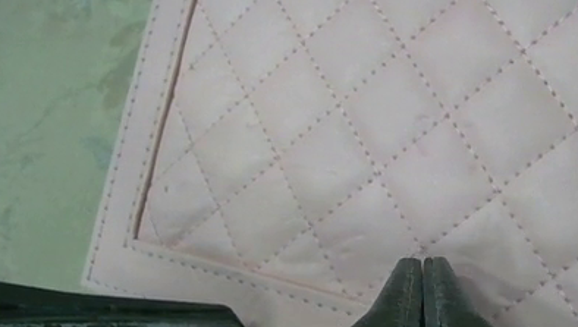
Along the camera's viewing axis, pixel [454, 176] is 14.8 cm out.
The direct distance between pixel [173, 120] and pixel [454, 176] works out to 9.5 cm.
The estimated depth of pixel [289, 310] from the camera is 16.5 cm.
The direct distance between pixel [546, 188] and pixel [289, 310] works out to 7.2 cm.
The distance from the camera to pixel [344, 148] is 16.8 cm.
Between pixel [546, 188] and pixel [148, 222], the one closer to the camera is pixel [546, 188].
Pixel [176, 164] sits 20.2 cm from the camera.
